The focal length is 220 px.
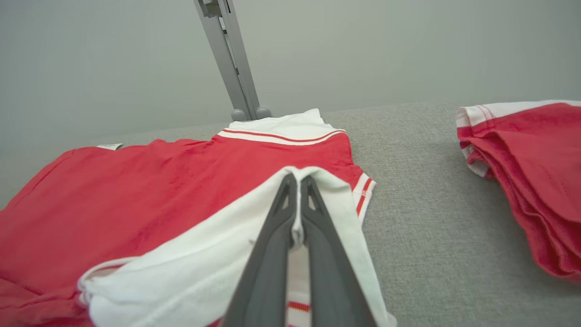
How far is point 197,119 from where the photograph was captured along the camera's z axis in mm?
655

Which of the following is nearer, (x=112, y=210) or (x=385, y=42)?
(x=112, y=210)

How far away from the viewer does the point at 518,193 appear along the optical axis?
0.14 metres

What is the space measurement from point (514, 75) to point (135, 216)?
2.709ft

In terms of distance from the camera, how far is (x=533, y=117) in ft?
0.57

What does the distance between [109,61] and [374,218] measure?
70.2 cm

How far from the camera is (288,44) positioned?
513 mm

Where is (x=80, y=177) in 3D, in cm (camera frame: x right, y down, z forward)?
(-26.2, 1.7, 27.2)

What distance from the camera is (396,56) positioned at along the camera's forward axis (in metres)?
0.52

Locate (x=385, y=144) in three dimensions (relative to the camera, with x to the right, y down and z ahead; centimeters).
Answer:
(10.4, -2.1, 24.4)

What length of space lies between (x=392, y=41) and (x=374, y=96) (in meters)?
0.13

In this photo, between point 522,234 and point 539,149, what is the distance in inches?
2.41

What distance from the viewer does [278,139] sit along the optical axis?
26.0cm

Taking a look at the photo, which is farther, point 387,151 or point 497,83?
point 497,83

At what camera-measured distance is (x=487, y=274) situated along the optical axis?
0.459 feet

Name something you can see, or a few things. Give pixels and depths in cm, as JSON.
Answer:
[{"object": "grey metal post", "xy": [228, 58], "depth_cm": 54.3}]

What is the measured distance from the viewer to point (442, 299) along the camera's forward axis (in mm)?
134

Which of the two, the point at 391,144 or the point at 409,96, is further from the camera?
the point at 409,96
